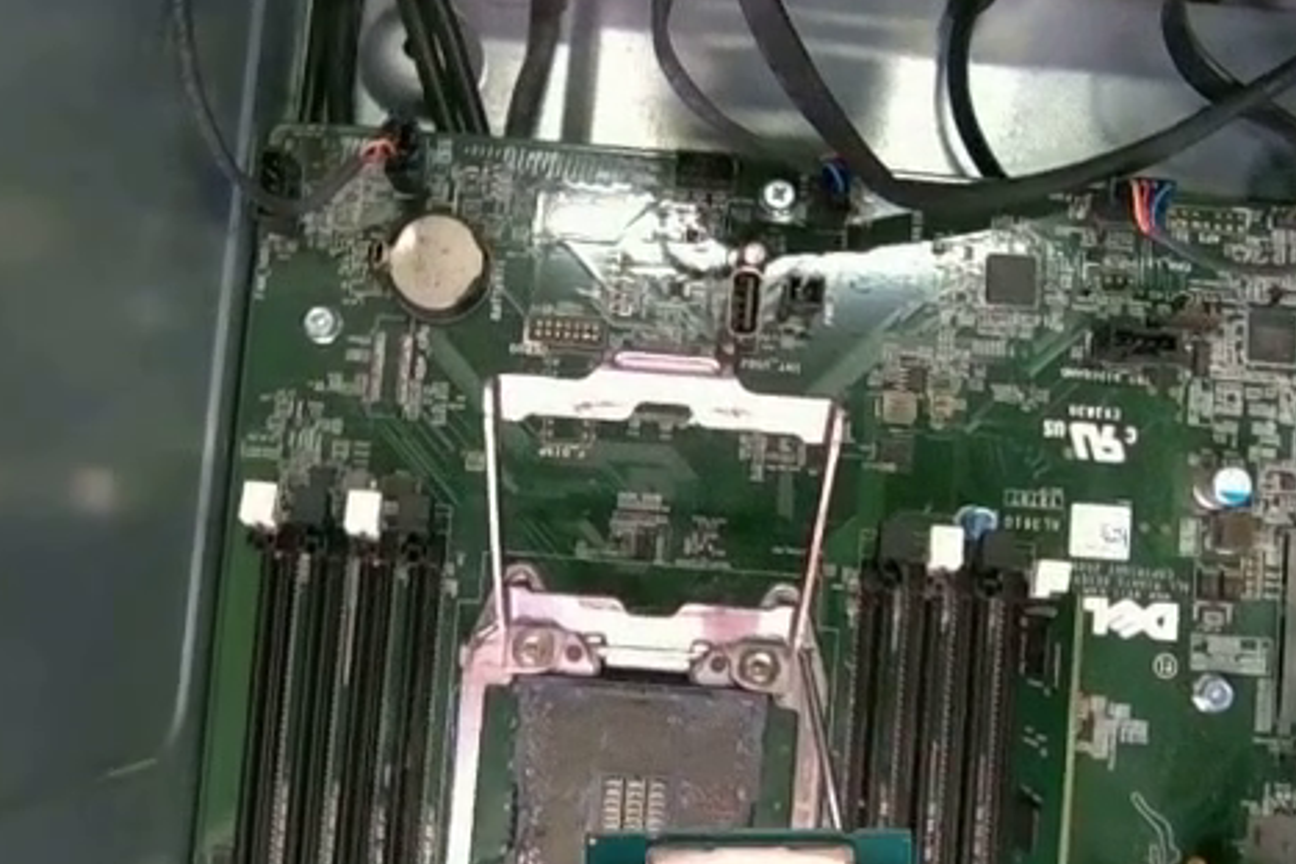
What should the robot do to move the round battery at (436, 267) to where the green board at (1134, 787) is? Give the distances along the camera's left/right, up/down and forward/back. [inches] Count right and up and forward as positive. Answer in JSON.
Answer: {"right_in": 5.8, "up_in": -4.3, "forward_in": 0.1}
The location of the green board at (1134, 787): how do I move the open socket at (638, 757) there, using the camera's left/right, up/down and forward/back? [inches] Count right and up and forward as positive. Answer in JSON.
Answer: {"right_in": 4.1, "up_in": -0.3, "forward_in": 0.2}
From this view, does the round battery at (436, 267) appear narrower than 0.33 inches? Answer in JSON.
Answer: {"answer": false}
